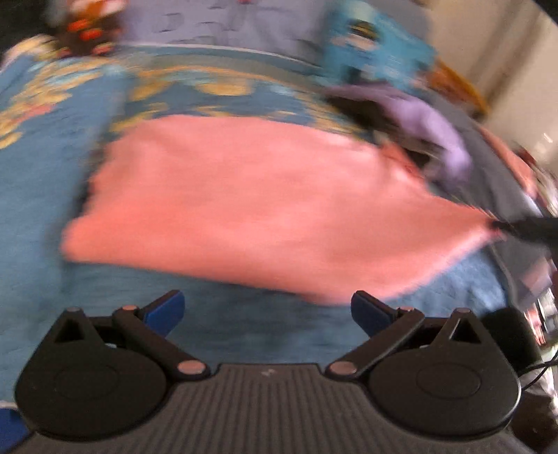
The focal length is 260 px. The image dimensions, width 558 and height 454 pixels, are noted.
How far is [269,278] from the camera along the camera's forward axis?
218mm

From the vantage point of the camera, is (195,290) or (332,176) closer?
(195,290)

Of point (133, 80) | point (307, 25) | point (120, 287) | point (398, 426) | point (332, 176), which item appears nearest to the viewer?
point (398, 426)

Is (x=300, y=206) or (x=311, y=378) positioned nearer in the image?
(x=311, y=378)

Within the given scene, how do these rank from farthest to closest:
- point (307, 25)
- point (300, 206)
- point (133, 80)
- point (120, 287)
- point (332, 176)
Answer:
point (307, 25)
point (133, 80)
point (332, 176)
point (300, 206)
point (120, 287)

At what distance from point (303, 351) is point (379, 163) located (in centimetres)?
35.1

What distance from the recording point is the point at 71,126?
272 millimetres

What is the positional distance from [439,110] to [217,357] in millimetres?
893

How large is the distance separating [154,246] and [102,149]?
0.223 m

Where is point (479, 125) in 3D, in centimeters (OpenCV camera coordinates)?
(69.0, -33.4, 57.9)

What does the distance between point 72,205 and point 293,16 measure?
2.317 ft

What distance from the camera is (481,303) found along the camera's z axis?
0.338 meters

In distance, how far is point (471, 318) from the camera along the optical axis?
0.237ft

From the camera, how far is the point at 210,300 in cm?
21.1

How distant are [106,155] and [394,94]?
21.57 inches

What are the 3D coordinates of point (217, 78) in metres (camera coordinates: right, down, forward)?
(-0.100, -0.303, 0.452)

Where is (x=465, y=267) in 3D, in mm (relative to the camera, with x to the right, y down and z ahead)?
(373, 73, 378)

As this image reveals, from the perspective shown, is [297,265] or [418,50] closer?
[297,265]

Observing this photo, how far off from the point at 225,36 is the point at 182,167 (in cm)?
52.5

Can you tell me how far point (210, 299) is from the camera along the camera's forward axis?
211 mm

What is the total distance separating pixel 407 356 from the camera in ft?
0.192

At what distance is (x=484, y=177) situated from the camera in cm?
51.8

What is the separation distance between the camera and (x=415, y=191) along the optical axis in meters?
0.405
